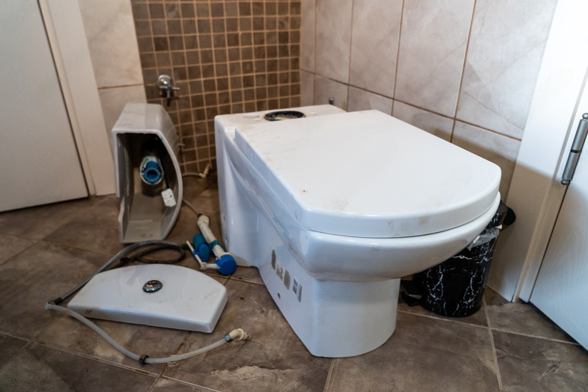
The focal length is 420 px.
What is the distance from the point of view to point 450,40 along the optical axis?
96cm

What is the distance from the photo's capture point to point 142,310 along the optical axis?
0.91 metres

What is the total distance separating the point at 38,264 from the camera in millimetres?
1124

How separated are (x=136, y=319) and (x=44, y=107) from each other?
80 cm

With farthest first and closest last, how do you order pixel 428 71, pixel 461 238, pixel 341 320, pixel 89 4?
pixel 89 4, pixel 428 71, pixel 341 320, pixel 461 238

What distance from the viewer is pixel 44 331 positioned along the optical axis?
91cm

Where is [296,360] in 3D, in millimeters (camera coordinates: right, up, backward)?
(4, -328, -839)

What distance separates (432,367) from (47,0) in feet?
4.50

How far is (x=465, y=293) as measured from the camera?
36.5 inches

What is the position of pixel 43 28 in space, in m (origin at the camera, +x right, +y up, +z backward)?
(-0.73, 0.49, -1.23)

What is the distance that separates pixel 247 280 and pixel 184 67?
77 centimetres

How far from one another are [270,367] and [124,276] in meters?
0.44

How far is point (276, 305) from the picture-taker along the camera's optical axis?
984mm

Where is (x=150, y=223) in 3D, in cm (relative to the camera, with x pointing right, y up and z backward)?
(-44, -8, -128)

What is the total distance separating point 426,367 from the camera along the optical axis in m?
0.83

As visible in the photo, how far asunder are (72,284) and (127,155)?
0.40 meters

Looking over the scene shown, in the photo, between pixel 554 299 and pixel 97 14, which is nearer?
pixel 554 299

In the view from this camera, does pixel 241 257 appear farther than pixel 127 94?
No

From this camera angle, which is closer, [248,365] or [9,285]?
[248,365]

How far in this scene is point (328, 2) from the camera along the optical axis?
135cm

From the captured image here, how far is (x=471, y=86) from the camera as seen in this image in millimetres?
937

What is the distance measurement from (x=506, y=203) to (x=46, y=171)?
1.37 meters

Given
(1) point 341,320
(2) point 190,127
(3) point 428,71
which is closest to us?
(1) point 341,320
